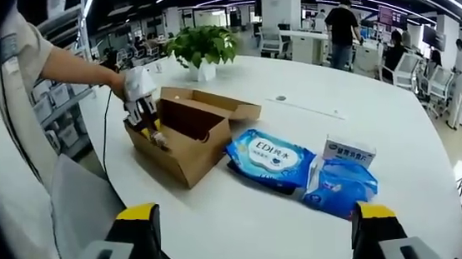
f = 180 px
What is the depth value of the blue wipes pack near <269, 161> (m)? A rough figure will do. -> ~0.35 m
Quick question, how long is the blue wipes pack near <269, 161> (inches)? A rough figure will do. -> ~7 in
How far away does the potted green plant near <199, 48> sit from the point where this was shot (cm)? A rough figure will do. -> ~72 cm
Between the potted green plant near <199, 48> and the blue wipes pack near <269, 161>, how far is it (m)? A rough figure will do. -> ~0.65 m
